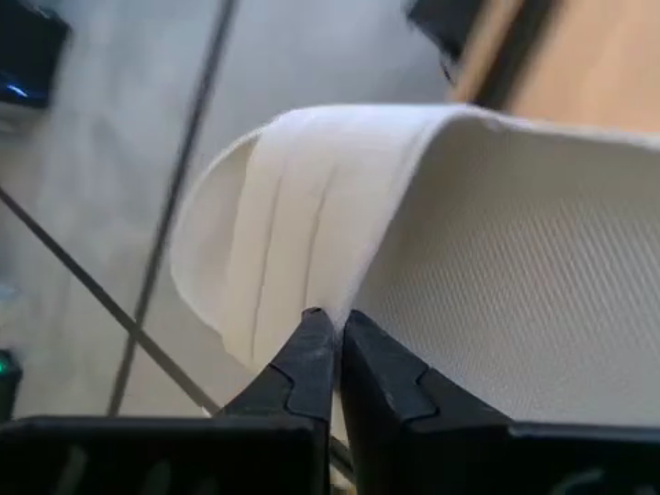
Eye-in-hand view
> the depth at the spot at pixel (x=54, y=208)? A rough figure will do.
I'd say 239 centimeters.
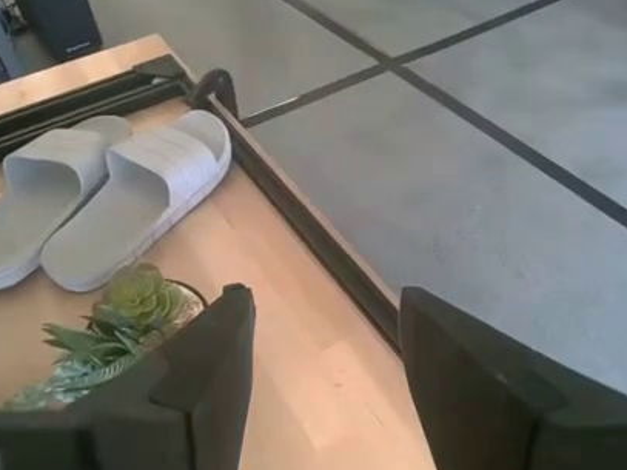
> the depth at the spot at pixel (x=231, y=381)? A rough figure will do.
I'd say 8 centimeters.
